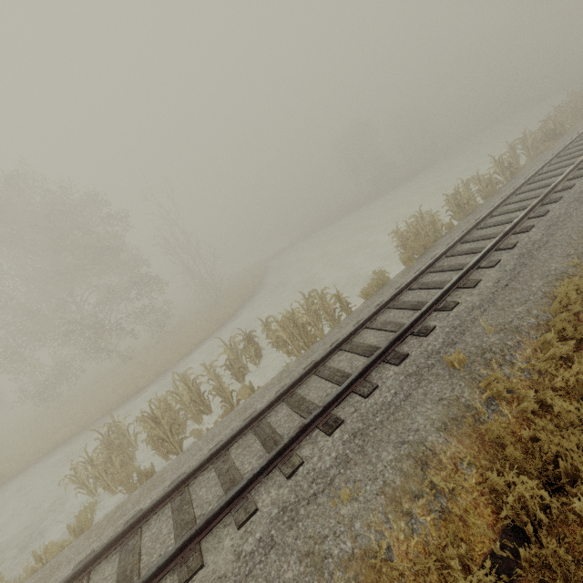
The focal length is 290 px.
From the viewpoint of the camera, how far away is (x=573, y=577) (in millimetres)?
2777

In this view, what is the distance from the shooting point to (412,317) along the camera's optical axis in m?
7.38

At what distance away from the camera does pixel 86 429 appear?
52.4 feet

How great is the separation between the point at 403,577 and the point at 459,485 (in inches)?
51.5

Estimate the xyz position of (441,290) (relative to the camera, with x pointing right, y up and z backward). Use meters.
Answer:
(4.03, 0.04, -7.84)

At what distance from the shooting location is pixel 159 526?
540 cm

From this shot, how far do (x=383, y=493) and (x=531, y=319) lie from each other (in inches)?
168

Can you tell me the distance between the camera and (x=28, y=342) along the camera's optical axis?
21.1 metres

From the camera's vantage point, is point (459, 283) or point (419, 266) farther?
point (419, 266)

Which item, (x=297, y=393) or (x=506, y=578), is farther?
(x=297, y=393)

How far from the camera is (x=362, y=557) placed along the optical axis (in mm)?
3564

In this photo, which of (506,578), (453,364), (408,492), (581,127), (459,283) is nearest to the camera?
(506,578)

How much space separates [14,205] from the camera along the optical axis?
2150 centimetres

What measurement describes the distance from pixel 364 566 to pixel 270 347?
394 inches

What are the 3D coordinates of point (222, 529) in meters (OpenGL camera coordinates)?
(-1.09, -3.79, -4.64)

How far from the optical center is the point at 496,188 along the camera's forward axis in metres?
14.3

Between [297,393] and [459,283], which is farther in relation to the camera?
[459,283]

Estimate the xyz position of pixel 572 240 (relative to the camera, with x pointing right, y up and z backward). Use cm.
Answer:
(682, 123, -708)

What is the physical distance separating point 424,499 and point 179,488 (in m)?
4.73

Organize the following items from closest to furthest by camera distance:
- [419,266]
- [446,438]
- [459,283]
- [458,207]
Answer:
[446,438], [459,283], [419,266], [458,207]
